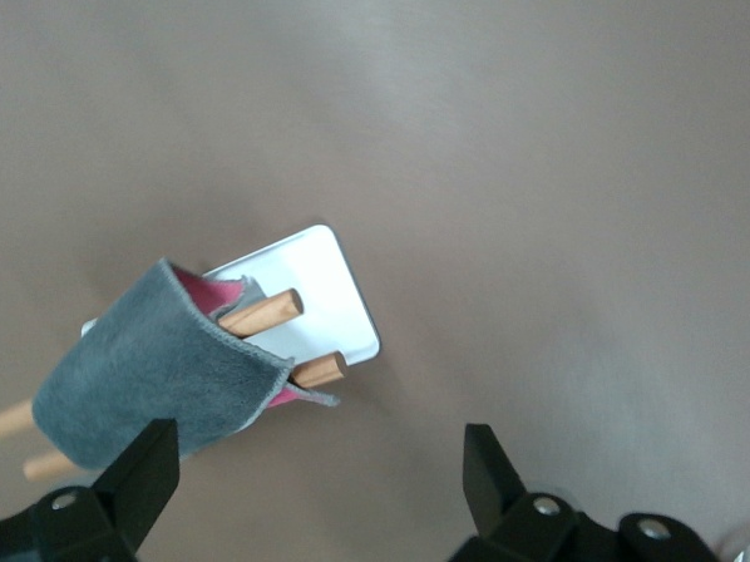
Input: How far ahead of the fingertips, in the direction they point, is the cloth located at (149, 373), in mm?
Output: In the gripper's forward direction, the gap from the tips to the cloth located at (149, 373) measures 95 mm.
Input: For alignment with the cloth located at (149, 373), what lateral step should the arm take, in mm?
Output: Relative to the jaws, the side-to-side position of the cloth located at (149, 373) is 98 mm to the left.
